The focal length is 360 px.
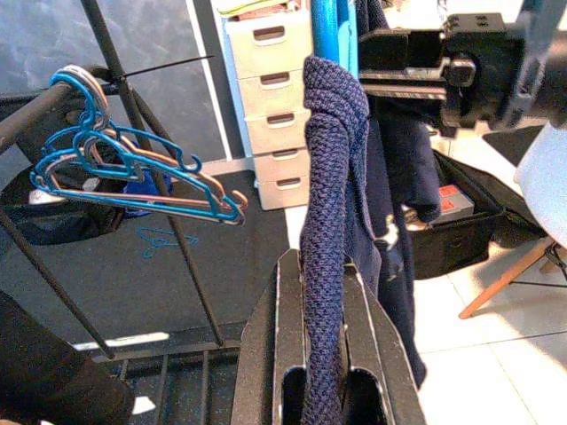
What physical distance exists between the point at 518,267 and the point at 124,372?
99.5cm

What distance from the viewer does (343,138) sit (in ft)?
0.28

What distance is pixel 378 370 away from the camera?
6.4cm

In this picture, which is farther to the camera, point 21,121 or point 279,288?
point 21,121

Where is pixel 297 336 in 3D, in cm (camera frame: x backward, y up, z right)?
(-6.9, -2.4, 0.3)

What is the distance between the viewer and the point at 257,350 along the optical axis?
0.07 meters

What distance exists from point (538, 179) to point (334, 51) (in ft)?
2.81

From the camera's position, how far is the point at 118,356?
0.89 m

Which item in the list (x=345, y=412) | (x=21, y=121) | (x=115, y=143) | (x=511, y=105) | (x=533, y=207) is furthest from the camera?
(x=533, y=207)

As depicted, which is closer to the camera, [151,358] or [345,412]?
[345,412]

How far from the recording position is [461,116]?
7.20 inches

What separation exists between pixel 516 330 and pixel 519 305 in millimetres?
87

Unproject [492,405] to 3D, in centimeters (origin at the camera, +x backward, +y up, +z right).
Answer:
(-89.0, -48.3, 52.2)

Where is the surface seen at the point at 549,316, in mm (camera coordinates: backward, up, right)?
(-1028, -301, 772)

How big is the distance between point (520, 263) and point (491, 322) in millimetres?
266

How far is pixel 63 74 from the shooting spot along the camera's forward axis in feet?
1.25

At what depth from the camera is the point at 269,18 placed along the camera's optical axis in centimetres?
113.2

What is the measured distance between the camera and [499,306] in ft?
3.51

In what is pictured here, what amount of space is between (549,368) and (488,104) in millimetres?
1070

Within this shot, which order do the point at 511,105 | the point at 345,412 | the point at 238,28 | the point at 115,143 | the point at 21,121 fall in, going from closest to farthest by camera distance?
the point at 345,412 → the point at 511,105 → the point at 21,121 → the point at 115,143 → the point at 238,28

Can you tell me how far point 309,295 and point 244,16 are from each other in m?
1.26

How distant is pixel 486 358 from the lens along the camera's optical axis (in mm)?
969

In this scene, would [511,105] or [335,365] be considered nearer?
[335,365]
